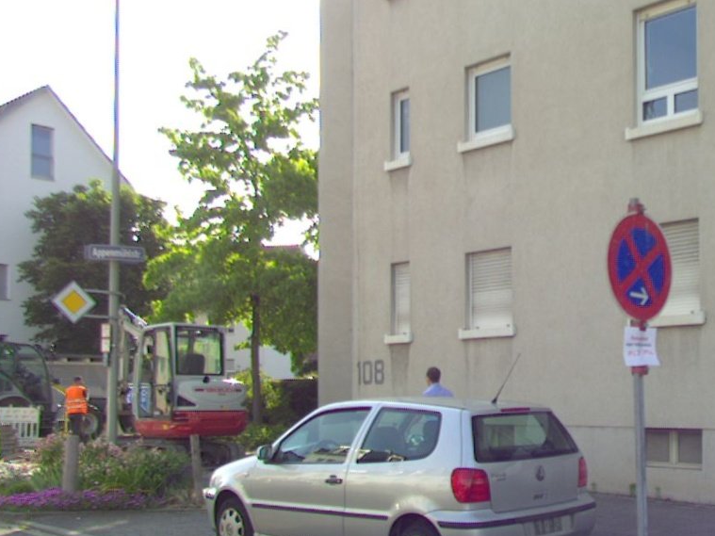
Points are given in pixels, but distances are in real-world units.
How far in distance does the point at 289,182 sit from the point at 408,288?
31.5 ft

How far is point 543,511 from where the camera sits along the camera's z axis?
6666mm

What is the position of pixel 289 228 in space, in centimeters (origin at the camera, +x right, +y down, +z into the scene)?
(-152, -89, 2345)

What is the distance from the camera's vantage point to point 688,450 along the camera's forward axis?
1080 centimetres

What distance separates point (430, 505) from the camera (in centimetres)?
638

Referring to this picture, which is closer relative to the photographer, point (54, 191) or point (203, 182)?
point (203, 182)

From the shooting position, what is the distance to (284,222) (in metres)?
23.7

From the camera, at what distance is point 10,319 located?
1599 inches

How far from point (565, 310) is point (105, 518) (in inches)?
245

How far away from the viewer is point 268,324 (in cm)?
2410

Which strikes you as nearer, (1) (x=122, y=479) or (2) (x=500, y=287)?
(1) (x=122, y=479)

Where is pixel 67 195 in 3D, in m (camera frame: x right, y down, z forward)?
(-11.77, -2.81, 42.72)

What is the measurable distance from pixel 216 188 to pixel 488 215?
45.0 feet

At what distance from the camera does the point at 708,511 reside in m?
10.3

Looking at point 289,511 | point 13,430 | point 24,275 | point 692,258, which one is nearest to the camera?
point 289,511

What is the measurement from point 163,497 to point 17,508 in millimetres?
1671

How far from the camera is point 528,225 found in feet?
42.9

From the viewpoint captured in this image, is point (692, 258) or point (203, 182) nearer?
point (692, 258)

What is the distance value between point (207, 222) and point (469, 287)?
11319 millimetres

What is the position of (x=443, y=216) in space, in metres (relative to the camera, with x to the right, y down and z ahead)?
(1.34, -0.77, 14.52)

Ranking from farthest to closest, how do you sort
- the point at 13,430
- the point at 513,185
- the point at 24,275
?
the point at 24,275
the point at 13,430
the point at 513,185

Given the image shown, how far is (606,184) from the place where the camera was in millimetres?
12024

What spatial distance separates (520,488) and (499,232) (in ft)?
24.2
